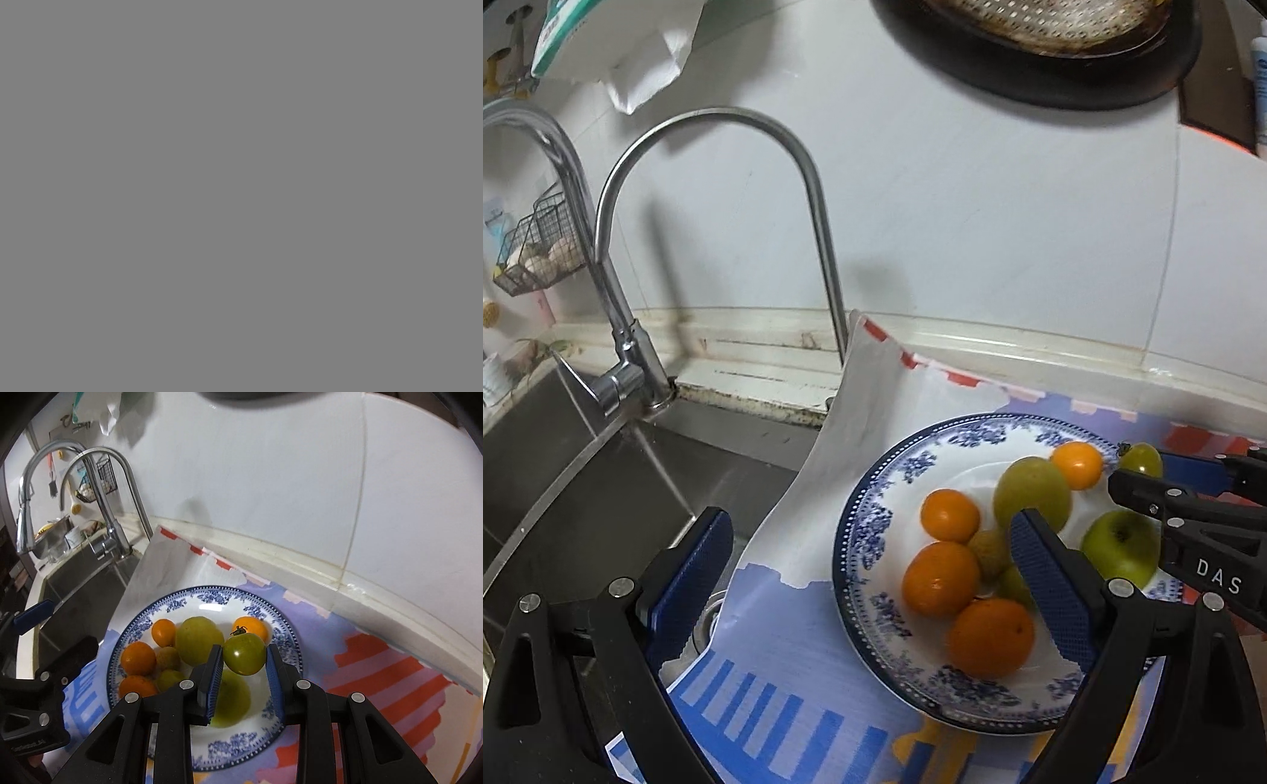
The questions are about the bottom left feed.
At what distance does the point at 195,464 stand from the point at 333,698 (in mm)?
289

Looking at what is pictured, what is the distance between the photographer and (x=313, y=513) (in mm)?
159

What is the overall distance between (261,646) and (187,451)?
0.267m

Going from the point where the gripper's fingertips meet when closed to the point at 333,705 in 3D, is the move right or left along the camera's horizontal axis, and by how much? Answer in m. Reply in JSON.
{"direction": "right", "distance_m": 0.038}

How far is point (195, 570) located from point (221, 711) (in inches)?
7.82

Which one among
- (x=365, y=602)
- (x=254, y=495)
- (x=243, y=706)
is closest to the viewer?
(x=243, y=706)

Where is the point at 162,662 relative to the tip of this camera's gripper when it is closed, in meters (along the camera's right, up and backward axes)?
(-0.082, -0.026, -0.037)

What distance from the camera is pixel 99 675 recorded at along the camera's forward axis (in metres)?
0.173

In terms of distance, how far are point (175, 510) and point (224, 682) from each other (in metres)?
0.314

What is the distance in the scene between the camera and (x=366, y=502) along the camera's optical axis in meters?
0.115

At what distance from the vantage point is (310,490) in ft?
0.471

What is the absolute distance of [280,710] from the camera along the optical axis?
0.233ft

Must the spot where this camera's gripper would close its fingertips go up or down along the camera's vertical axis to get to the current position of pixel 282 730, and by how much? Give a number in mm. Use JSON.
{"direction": "down", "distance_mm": 70}

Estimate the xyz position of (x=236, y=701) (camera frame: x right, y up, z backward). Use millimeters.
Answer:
(-5, -72, -118)

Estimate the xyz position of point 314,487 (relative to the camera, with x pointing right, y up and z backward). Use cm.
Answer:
(6.5, 10.3, -14.0)

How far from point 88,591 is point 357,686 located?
55.5cm

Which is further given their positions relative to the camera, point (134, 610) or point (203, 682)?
point (134, 610)

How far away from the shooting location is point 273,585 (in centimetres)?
23.6

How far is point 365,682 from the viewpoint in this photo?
146mm

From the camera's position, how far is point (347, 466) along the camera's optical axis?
10.5 cm

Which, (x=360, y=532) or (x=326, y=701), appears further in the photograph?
(x=360, y=532)

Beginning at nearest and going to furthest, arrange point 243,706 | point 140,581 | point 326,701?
point 326,701, point 243,706, point 140,581

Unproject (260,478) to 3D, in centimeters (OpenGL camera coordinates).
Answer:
(1.7, 12.9, -16.9)

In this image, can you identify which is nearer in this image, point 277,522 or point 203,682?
point 203,682

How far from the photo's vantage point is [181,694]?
7.0 centimetres

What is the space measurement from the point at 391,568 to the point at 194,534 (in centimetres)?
28.9

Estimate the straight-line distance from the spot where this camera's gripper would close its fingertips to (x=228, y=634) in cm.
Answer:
7.6
